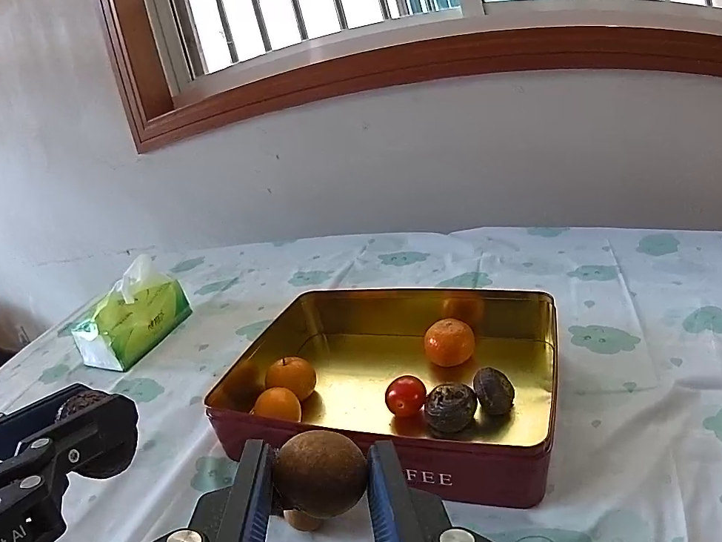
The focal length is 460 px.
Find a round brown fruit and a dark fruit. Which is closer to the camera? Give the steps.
Round brown fruit: at (321, 472), depth ≈ 11.1 cm
Dark fruit: at (75, 407), depth ≈ 16.5 cm
Depths: 11.1 < 16.5
Answer: round brown fruit
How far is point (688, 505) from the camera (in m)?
0.190
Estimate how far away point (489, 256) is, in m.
0.526
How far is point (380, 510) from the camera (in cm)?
9.6
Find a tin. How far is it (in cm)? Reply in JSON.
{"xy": [469, 298], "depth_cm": 37.0}
